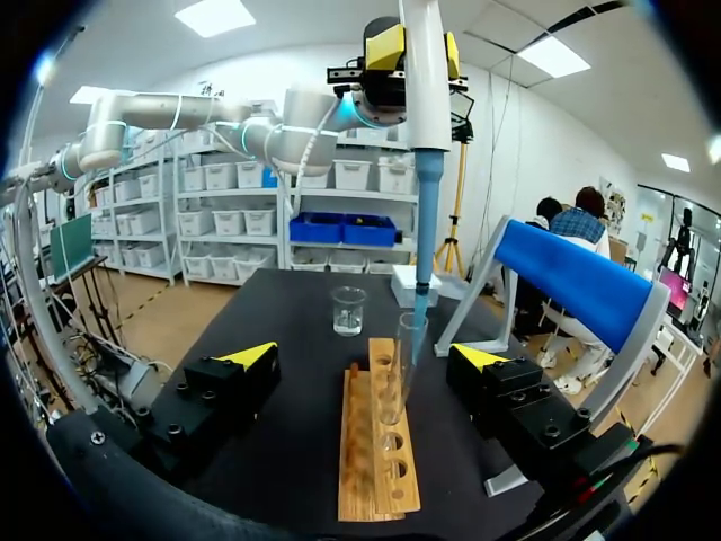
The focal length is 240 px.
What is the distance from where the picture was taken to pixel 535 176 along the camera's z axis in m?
2.25

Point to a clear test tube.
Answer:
(406, 353)

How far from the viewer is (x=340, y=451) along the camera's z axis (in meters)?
0.22

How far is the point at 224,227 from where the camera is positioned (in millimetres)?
1864

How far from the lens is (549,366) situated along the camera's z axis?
48.57 inches

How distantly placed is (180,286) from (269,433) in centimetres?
251.5

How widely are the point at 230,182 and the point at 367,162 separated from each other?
1208mm

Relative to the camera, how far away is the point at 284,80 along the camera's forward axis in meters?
1.83

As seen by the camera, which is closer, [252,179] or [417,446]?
[417,446]

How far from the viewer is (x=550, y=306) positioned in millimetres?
945

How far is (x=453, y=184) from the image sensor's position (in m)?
2.24

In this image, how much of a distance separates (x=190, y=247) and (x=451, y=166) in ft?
9.43

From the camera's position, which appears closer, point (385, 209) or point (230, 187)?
point (230, 187)

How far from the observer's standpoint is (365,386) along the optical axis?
0.32m

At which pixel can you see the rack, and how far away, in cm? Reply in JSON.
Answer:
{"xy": [377, 445], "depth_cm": 17.0}

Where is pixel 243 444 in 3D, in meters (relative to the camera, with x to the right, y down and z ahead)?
(-0.155, 0.230, 0.208)

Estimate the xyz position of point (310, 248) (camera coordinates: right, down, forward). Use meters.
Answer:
(-0.494, -0.143, 2.091)

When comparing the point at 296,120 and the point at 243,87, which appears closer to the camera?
the point at 296,120

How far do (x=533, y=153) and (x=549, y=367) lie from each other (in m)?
2.42
